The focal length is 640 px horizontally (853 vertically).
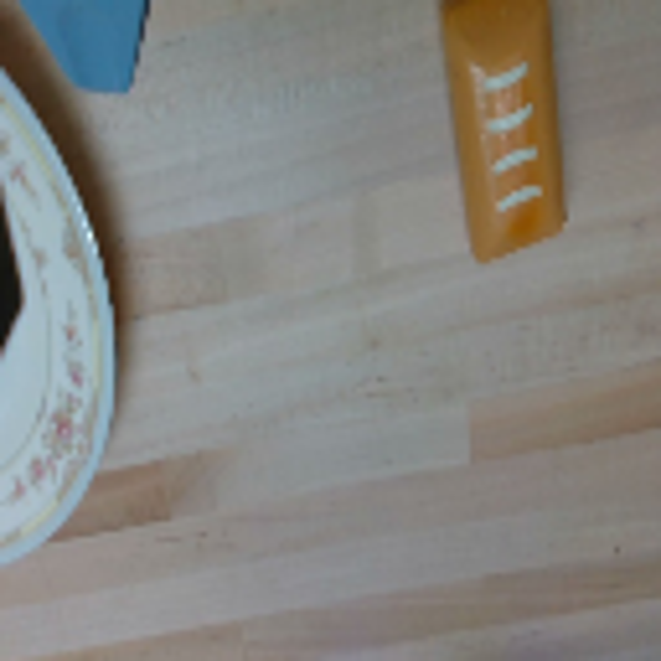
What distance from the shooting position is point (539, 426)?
39.5 cm

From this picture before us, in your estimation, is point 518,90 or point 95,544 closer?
point 518,90

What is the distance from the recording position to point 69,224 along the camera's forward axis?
331 mm

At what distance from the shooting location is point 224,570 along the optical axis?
0.434 metres

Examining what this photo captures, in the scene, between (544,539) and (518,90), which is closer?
(518,90)

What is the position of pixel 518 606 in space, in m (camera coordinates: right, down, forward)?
(0.129, 0.144, 0.444)

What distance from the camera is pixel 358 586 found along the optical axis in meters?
0.439

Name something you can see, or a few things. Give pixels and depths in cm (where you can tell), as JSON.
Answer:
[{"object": "bread", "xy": [503, 121], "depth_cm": 30.6}, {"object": "cup", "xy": [85, 38]}]

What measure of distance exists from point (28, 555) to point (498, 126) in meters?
0.359

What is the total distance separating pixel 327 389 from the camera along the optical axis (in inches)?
15.22

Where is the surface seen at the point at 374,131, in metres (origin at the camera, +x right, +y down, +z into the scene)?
(0.023, -0.078, 0.336)

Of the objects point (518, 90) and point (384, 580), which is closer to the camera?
point (518, 90)

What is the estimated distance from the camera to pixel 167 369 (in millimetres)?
382

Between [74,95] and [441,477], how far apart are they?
0.269 metres

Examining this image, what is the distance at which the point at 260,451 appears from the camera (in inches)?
15.82

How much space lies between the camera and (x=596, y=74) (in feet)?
1.067

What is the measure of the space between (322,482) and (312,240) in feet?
0.408

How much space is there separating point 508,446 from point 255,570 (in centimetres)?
17.9
